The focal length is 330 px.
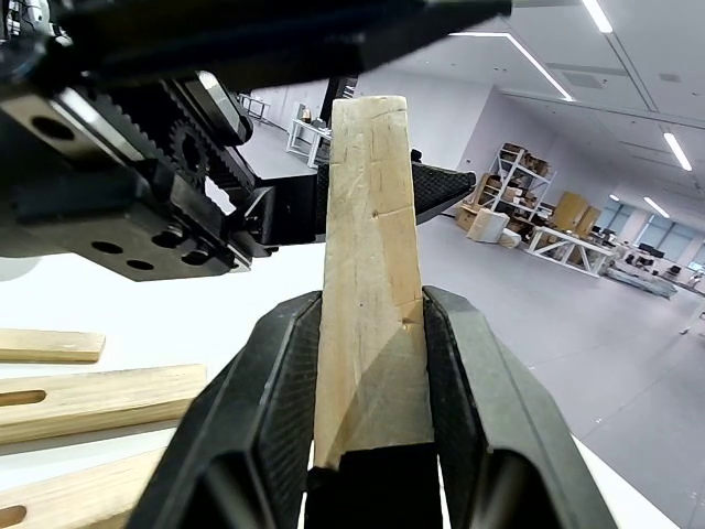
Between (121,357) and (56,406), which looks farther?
(121,357)

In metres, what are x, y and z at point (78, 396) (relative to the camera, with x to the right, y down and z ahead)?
(-0.198, 0.080, 0.230)

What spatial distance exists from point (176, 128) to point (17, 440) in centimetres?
22.7

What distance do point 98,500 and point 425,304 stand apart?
0.199m

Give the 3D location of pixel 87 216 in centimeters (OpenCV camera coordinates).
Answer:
(-7.6, -1.8, 9.1)

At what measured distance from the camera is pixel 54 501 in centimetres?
15.9

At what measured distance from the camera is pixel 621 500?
1.071 ft

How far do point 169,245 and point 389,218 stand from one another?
7.3 centimetres

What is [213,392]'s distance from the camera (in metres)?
0.060

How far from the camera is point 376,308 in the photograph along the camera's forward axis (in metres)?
0.096

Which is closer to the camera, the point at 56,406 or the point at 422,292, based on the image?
the point at 422,292

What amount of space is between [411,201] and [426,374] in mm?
63

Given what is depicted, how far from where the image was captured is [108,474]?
7.12 inches

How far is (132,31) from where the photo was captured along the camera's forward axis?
7.2 centimetres

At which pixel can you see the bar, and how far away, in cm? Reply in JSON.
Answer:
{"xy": [369, 277], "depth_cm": 10.3}

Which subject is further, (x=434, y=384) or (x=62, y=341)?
(x=62, y=341)

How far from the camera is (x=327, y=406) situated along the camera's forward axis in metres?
0.082

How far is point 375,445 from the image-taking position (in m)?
0.079
